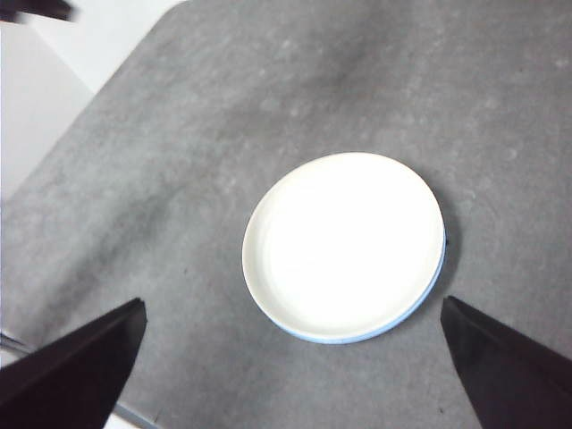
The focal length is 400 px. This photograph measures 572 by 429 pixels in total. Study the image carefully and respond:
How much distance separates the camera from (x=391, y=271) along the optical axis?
0.388 metres

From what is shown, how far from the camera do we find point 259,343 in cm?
40.2

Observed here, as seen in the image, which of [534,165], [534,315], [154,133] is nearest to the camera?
[534,315]

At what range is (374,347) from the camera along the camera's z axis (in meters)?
0.360

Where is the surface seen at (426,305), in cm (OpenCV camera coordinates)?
(12.0, 8.3, 36.3)

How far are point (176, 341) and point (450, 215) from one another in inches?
12.47

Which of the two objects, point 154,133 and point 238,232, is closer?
point 238,232

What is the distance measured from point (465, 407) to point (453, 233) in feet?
0.505

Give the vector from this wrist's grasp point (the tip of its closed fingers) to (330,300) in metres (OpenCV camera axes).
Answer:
(0.035, 0.056, 0.269)

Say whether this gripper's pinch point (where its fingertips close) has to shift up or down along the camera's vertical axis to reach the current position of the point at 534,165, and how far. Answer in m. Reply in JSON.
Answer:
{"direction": "up", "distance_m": 0.076}

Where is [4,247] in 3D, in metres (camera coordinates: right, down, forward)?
(-0.480, 0.056, 0.671)

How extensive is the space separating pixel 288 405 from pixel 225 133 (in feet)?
1.315

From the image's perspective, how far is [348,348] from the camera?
0.368 meters

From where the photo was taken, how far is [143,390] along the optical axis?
422 millimetres

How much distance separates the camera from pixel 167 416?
395mm

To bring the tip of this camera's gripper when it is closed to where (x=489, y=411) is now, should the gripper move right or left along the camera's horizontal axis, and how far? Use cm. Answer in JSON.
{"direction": "right", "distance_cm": 4.6}

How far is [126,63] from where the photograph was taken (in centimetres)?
89.6

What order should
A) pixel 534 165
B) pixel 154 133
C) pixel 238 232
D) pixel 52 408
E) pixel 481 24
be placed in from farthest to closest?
pixel 154 133
pixel 481 24
pixel 238 232
pixel 534 165
pixel 52 408

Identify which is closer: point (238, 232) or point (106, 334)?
point (106, 334)

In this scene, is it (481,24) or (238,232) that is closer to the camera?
(238,232)

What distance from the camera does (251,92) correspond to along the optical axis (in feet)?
2.130

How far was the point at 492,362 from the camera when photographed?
0.095 metres

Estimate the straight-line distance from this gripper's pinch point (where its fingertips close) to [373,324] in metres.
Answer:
0.246

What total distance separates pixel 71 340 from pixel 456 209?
1.238 feet

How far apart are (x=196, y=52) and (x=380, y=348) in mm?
679

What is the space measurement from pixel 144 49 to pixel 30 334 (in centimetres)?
64.1

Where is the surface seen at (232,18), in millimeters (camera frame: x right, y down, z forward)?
(-122, -396, 821)
